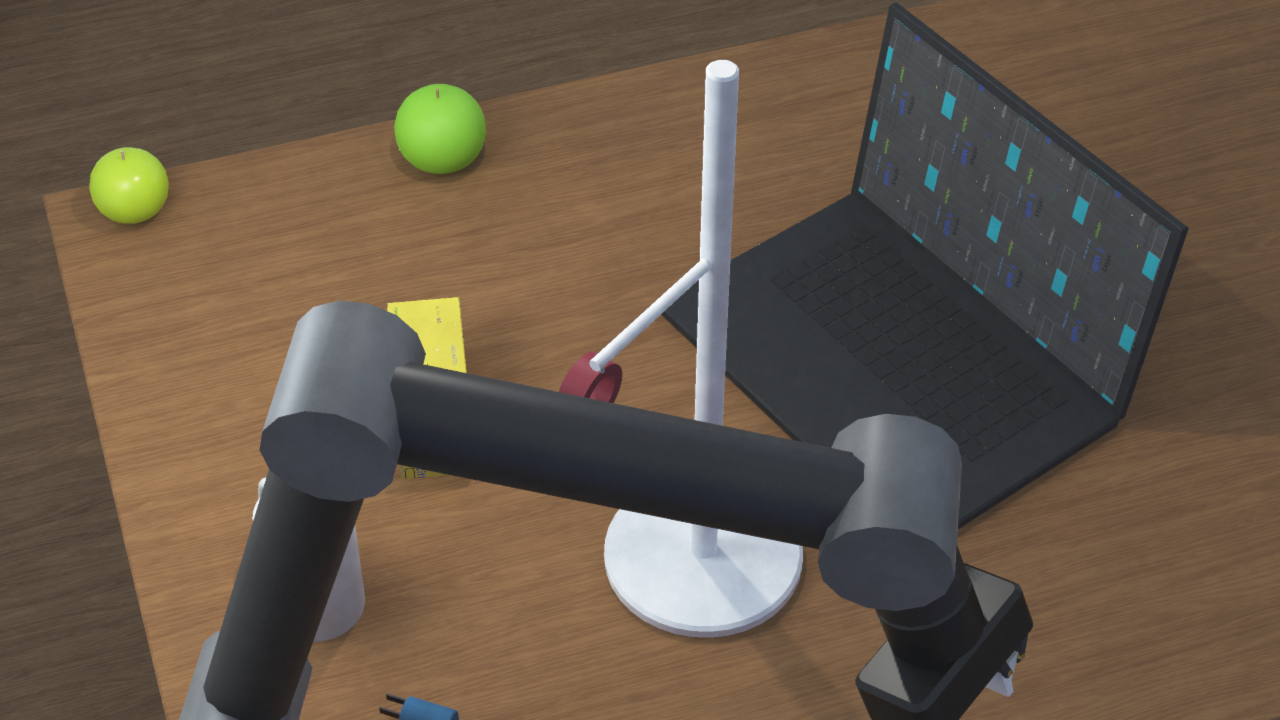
From where the picture was taken, the laptop @ (955, 280) is about 212cm away.
The point at (1039, 255) is more remote from the camera than the point at (719, 111) by 46cm.
By my estimate, the point at (168, 701) is 184cm from the camera.
Of the point at (92, 613) and the point at (575, 537), the one with the larger depth is the point at (92, 613).
The difference in camera distance, the point at (447, 112) minus the point at (726, 240), is 53cm.
